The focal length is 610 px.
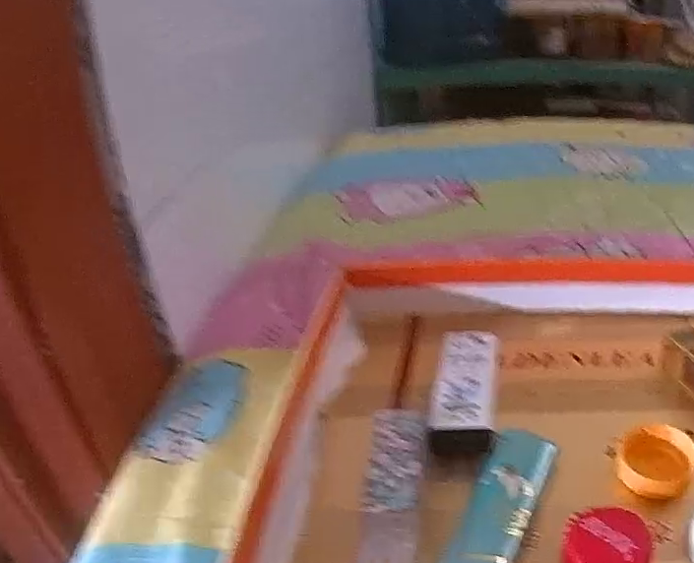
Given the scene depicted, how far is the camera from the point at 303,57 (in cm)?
65.7

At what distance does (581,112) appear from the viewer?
1836 millimetres

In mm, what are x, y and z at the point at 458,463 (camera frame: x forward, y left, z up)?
(223, -42, -70)

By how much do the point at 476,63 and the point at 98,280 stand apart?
1.07 m

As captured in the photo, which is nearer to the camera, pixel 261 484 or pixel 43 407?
pixel 261 484

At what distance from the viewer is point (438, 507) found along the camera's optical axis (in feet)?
0.68

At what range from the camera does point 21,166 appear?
233 mm

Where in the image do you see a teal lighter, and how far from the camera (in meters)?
[492, 533], 0.178 meters

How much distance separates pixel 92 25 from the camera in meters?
0.27

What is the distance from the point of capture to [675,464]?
0.19m

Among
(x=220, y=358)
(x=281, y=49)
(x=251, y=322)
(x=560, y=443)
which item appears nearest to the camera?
(x=560, y=443)

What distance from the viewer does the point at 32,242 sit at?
242 millimetres

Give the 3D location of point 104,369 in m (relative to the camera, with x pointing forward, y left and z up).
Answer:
(0.285, 0.122, -0.036)

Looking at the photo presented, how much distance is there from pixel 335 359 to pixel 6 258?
16.2cm

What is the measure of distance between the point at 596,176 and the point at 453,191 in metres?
0.13

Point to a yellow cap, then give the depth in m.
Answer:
[657, 460], 0.197 m

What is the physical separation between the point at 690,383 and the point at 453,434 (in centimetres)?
11.1

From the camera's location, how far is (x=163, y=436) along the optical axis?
28.1cm

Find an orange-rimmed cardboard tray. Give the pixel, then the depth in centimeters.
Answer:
(596,275), 29.7 centimeters

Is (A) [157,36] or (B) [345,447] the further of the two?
(A) [157,36]
